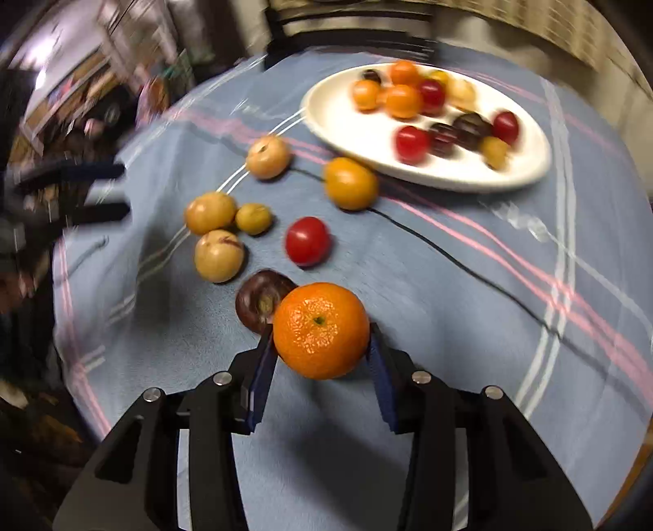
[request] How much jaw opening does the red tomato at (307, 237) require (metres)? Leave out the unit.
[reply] 0.031
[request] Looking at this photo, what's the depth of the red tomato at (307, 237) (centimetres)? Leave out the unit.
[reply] 15.8
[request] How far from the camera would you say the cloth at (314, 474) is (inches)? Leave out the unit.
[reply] 4.4
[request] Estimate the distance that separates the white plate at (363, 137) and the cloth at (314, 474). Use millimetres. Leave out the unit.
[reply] 273
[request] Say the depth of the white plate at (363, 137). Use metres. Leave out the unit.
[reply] 0.217
